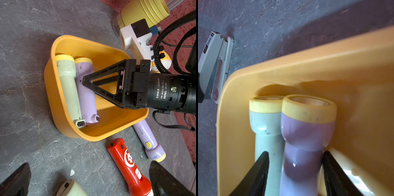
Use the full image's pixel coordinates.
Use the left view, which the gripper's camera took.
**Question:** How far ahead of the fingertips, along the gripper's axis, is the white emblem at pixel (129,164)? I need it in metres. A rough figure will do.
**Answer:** 0.10

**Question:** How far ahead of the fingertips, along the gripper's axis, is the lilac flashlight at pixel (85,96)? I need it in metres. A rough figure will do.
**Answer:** 0.14

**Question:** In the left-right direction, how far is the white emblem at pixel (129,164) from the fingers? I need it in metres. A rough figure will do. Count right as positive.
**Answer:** 0.08

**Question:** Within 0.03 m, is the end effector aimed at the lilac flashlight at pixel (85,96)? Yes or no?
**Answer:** Yes

